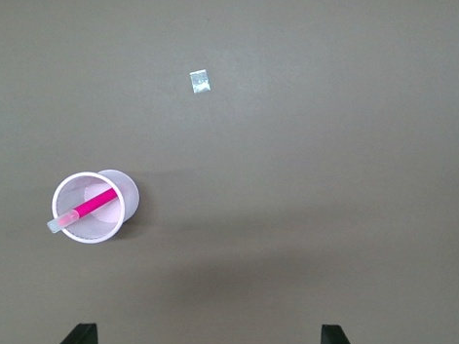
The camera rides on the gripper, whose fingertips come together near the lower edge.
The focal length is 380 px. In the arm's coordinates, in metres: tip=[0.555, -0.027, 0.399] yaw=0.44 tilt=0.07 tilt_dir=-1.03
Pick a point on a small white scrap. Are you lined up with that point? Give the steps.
Small white scrap: at (200, 83)
Going straight down, the gripper lands at: (226, 190)
Gap right in the image ~ -0.034 m
Gap up in the image ~ 0.156 m
Image right, in the arm's axes = (cos(yaw), sin(yaw)) = (cos(0.44), sin(0.44)) = (0.905, 0.426)
Image up, in the arm's axes = (-sin(yaw), cos(yaw)) = (-0.426, 0.905)
Move = gap right * image right + gap up * image up = -0.034 * (0.905, 0.426) + 0.156 * (-0.426, 0.905) = (-0.097, 0.127) m
Goal = tip + move = (0.555, -0.027) + (-0.097, 0.127) = (0.458, 0.100) m
Distance to move = sqrt((-0.097)**2 + 0.127**2) = 0.160 m
Lined up (within 0.02 m)? 0.160 >= 0.02, so no
